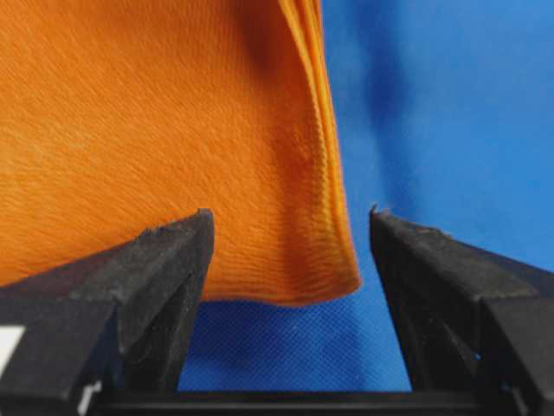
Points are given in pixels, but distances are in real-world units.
Next, the distance between point column 441, row 22 and point column 56, row 105.
Answer:
0.164 meters
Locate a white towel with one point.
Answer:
Not found
Tell me the distance from the camera to point column 541, row 139.
Answer:
0.223 meters
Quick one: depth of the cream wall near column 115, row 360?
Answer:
Cream wall not found
Locate any towel and estimate the distance from the camera (meters).
Answer:
column 173, row 130, 0.209 meters
